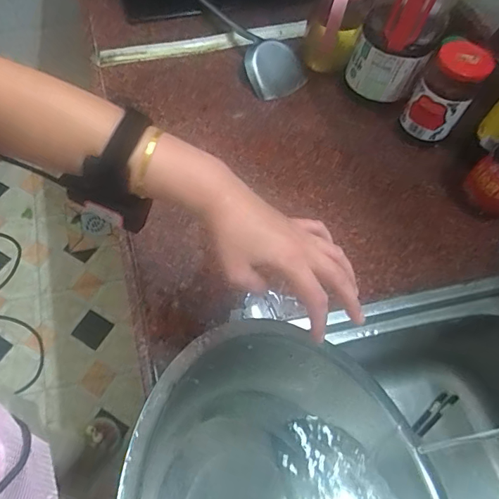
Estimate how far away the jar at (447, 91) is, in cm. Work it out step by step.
Edges: (476, 43), (413, 139)
True span ≈ 15.8 cm
Span in pixels = √((476 - 413)² + (139 - 43)²) = 115 px
Focal length ≈ 430 px
Distance = focal length × true span / span in pixels = 430 × 15.8 / 115 = 59.1 cm
